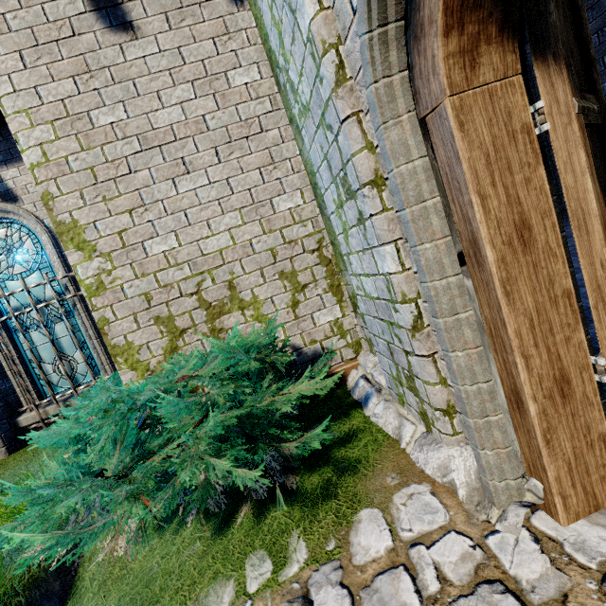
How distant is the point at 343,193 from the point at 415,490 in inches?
81.2

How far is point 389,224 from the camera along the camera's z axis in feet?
5.86

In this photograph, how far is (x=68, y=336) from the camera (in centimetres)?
639

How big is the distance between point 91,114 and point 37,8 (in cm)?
115

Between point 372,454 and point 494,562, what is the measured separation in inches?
42.6

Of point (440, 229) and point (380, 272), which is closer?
point (440, 229)

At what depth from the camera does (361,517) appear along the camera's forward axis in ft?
6.36

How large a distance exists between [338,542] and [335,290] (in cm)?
265

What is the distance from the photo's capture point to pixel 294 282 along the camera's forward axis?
12.6ft

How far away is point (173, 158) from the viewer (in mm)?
3543

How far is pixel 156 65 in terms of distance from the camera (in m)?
3.44

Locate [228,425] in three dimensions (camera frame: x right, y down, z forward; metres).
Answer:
(-0.56, 0.93, 2.29)

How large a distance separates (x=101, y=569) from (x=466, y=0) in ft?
14.8

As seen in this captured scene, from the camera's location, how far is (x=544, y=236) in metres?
1.32

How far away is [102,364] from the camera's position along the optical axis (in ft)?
21.1

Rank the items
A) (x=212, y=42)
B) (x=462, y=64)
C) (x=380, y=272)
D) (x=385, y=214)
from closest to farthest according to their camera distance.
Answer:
(x=462, y=64), (x=385, y=214), (x=380, y=272), (x=212, y=42)

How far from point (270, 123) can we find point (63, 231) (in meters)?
2.70

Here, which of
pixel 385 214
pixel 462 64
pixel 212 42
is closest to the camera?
pixel 462 64

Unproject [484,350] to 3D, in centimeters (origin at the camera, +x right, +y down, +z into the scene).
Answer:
(87, 23, 145)

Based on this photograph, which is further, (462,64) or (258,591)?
(258,591)

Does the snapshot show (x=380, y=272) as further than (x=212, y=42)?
No

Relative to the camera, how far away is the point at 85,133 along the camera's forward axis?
3398 mm

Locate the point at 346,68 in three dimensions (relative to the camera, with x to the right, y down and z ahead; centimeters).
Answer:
(24, -130, 168)
